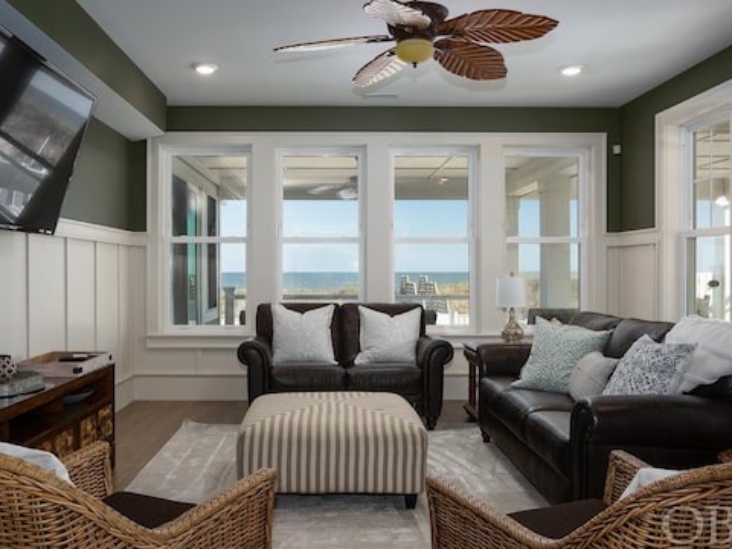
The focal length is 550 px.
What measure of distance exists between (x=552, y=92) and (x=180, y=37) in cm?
308

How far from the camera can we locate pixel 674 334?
286cm

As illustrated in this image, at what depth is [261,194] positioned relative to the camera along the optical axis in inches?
201

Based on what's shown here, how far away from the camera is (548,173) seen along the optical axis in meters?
5.46

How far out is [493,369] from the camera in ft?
12.7

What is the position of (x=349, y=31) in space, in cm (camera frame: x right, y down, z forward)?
(-10, -153, 347)

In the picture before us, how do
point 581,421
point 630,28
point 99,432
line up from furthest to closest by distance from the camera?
point 630,28
point 99,432
point 581,421

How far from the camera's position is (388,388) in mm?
4050

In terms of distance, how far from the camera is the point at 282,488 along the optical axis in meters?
2.58

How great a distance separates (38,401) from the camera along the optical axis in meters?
2.30

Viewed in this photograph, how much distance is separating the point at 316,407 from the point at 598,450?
1.36 metres

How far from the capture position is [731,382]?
2.51m

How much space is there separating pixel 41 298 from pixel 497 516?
124 inches

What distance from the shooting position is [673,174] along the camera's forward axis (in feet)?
15.2

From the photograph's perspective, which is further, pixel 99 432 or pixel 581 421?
pixel 99 432

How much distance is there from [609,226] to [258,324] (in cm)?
340

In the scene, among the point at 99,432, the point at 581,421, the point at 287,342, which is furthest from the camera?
the point at 287,342

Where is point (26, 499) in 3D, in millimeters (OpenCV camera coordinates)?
(-619, 411, 974)

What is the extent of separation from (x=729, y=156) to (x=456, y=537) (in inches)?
147

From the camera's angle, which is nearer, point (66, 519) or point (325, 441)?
point (66, 519)

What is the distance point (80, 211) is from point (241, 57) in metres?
1.63

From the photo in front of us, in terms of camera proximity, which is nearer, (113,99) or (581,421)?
(581,421)

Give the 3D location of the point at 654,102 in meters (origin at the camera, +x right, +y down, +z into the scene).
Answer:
(2.42, -1.44, 4.78)
